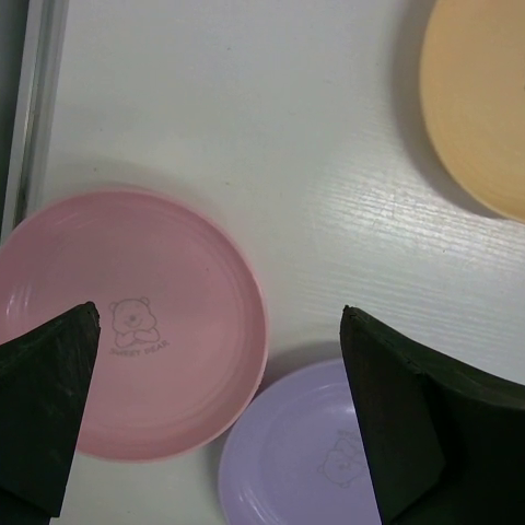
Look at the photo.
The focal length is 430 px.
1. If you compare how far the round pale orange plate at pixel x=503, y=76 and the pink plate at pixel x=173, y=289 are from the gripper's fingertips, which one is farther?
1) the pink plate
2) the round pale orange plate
2
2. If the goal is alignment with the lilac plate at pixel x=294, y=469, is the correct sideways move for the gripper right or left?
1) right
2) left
1
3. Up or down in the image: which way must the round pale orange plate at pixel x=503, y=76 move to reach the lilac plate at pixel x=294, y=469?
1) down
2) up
1
